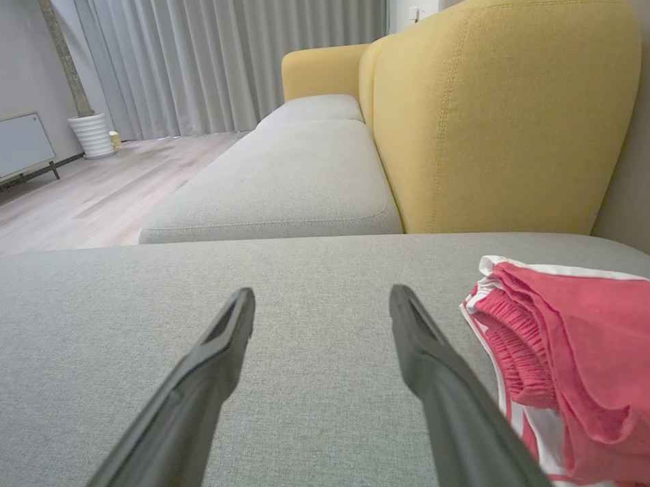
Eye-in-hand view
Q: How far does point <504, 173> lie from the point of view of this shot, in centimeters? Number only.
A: 53.1
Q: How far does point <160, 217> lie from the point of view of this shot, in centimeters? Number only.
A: 70.2
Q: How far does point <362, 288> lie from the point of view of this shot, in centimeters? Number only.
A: 35.5
